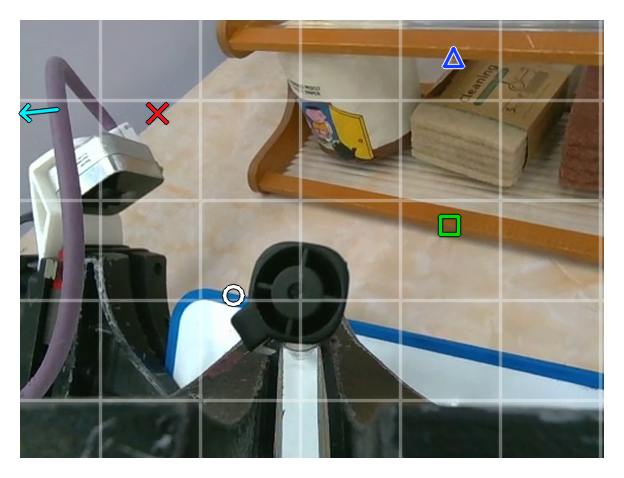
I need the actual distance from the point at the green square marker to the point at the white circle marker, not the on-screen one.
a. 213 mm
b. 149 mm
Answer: a
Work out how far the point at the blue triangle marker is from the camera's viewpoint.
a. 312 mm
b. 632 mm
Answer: a
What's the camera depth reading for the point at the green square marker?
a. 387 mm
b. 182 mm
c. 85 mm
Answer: a
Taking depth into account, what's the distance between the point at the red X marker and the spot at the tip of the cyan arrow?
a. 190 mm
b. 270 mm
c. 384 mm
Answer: a
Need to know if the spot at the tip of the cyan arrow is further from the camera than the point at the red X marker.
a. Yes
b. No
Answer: b
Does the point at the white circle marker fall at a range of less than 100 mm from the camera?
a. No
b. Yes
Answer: a
